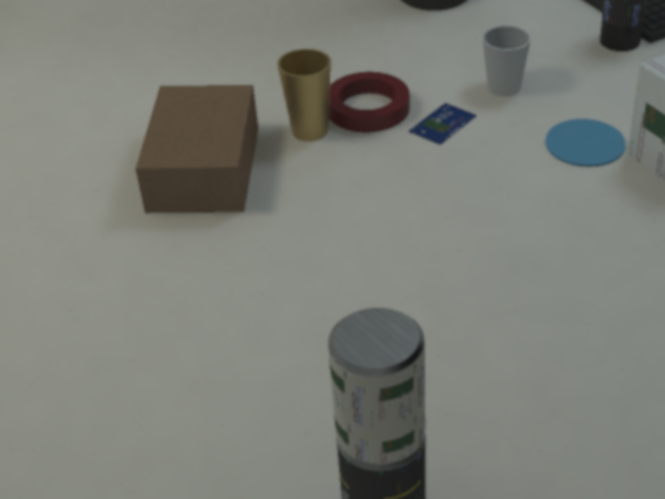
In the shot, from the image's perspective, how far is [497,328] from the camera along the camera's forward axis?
123.5 centimetres

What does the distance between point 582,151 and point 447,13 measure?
40.6 centimetres

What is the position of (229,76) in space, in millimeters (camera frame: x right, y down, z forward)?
(-146, -244, 1658)

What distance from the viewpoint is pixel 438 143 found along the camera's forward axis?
4.937 feet

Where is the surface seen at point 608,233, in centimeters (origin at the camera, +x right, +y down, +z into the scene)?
(32.7, -1.9, 134.6)

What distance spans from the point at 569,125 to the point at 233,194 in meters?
0.458

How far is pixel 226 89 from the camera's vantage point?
4.935 ft

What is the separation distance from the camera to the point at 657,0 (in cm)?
173.2

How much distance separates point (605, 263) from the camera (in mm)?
1305

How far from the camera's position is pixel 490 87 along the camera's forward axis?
158.5 cm

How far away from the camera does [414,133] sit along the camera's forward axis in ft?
5.005

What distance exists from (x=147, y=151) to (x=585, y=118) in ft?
1.894

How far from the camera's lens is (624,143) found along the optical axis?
4.847 ft

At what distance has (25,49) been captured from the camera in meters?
1.744

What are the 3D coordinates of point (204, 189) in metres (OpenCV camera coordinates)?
(-0.152, -0.072, 1.396)

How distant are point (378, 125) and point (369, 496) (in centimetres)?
69.1
